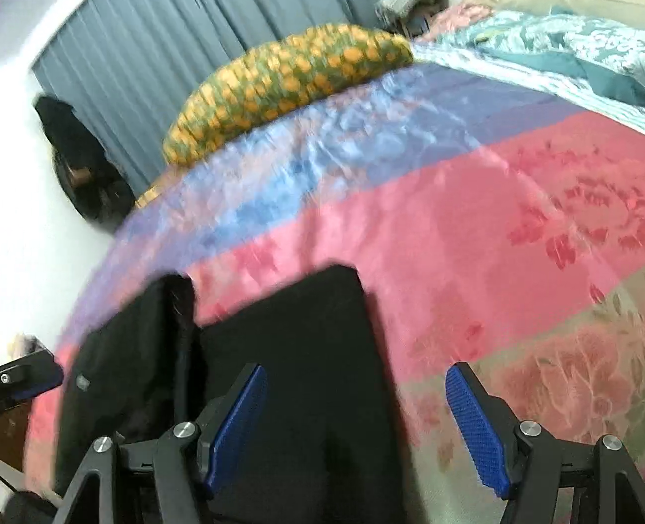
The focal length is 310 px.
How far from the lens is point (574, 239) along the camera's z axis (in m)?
0.166

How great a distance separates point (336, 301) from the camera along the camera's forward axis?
0.194m

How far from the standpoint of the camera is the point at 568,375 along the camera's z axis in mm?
112

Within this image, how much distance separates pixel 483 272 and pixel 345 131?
465 millimetres

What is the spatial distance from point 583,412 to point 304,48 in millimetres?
1088

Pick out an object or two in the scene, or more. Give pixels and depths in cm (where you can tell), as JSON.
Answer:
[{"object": "orange-patterned pillow", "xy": [290, 80], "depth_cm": 86.0}, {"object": "bedspread", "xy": [499, 224], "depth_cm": 21.3}, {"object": "teal blanket", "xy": [594, 55]}, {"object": "bed", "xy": [524, 254], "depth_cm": 18.1}]

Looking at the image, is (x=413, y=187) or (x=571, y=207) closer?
(x=571, y=207)

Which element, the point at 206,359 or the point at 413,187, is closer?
the point at 206,359

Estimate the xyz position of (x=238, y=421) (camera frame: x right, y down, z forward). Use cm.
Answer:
(-2.6, 4.7, 8.2)

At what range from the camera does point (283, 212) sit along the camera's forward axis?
39.7 centimetres

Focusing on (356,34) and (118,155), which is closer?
(356,34)

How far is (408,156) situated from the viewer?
371mm

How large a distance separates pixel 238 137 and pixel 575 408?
3.629ft

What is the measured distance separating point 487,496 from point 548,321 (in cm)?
10.1

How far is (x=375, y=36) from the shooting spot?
78.2 cm

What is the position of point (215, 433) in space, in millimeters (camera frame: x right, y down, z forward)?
(-30, 45, 71)

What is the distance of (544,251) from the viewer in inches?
6.84

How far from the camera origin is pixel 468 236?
21.9cm
